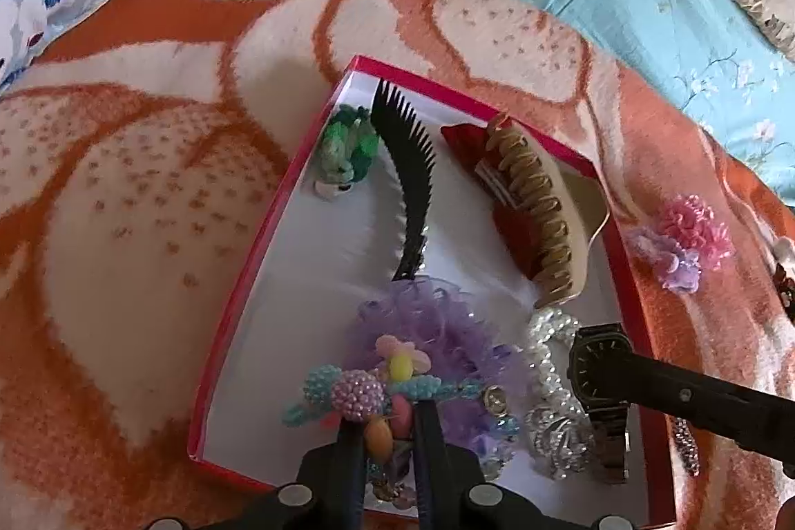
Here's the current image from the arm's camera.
Does the purple ornament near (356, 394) miss out on being the more distant of it and the black toothed comb from the lens?
Answer: yes
If the picture loses rows of pixels from its top, does the purple ornament outlast the black toothed comb?
Answer: yes
